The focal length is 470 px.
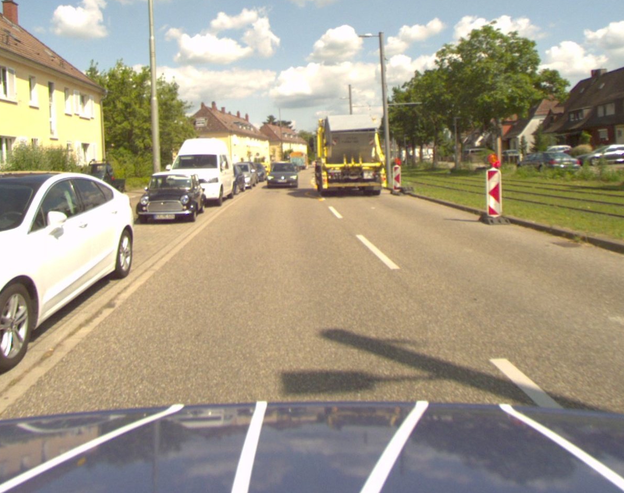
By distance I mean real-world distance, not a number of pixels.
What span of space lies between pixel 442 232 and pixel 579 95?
55869 millimetres

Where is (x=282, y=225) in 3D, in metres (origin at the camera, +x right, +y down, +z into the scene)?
(-0.82, -0.56, 12.16)

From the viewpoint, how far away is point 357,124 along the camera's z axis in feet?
57.6

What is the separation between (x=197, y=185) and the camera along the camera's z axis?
13.4 metres

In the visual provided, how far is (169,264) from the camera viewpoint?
7.96 metres

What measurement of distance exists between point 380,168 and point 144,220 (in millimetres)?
9476

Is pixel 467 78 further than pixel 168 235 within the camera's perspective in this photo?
Yes

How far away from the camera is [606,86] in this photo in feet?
168

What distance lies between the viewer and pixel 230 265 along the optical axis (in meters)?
7.71

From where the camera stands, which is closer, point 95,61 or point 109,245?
point 109,245

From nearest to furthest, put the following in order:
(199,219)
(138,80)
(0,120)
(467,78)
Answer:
(199,219)
(0,120)
(138,80)
(467,78)

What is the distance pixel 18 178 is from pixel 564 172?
82.9 ft

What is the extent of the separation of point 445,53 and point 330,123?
21.5 m

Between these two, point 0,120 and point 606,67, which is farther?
point 606,67

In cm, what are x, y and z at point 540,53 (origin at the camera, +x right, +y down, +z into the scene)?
(1562, -1343, 3292)

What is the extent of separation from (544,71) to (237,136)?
149ft

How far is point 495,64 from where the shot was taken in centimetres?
3314

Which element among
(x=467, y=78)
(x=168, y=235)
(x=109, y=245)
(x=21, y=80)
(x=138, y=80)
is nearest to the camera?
(x=109, y=245)

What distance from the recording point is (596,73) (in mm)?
54081

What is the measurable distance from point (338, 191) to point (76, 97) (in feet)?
52.7

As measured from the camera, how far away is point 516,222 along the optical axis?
37.0ft

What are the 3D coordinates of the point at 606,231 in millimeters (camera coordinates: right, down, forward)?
(5601, -386, 9954)

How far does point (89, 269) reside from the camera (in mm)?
5080
